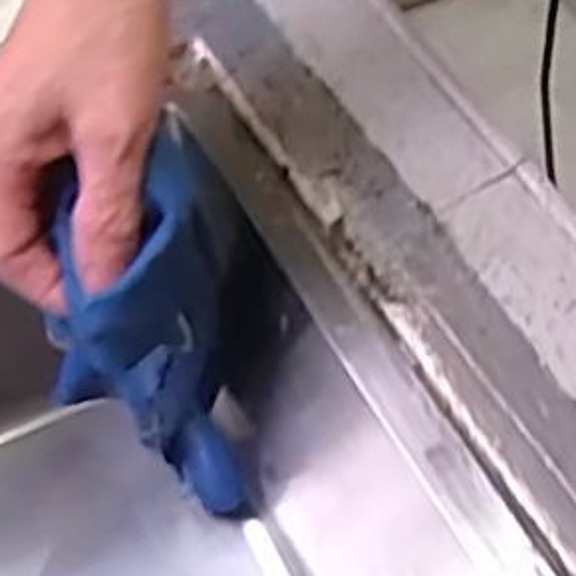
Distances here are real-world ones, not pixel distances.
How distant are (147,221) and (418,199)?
0.124 meters

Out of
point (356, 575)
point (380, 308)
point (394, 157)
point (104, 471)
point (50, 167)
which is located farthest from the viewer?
point (104, 471)

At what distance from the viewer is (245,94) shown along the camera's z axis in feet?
1.572

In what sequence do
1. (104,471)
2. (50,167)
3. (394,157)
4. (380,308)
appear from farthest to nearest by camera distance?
(104,471)
(394,157)
(380,308)
(50,167)

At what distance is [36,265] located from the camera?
38.9 centimetres

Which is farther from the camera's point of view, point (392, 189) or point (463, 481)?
point (392, 189)

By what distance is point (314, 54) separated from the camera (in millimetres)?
496

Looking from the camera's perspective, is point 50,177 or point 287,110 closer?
point 50,177

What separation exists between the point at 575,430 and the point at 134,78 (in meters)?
0.185

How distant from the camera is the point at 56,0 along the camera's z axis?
35.6cm

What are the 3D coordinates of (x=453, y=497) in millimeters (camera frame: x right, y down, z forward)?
(53, 66, 382)

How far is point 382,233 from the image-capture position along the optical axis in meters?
0.438

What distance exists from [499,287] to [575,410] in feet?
0.176

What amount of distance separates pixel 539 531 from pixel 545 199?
13.6cm

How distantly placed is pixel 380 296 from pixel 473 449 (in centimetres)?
6.5

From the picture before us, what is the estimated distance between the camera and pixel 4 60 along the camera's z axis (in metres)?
0.366

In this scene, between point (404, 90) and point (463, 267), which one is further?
point (404, 90)

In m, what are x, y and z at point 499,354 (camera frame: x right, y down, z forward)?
(0.073, 0.023, 0.409)

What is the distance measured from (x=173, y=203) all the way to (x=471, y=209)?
130 millimetres

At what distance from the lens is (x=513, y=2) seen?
1825 mm

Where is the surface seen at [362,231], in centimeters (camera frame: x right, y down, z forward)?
(2.8, -2.1, 43.8)

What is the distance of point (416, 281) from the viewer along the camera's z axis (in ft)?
1.398

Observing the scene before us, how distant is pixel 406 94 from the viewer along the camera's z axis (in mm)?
486
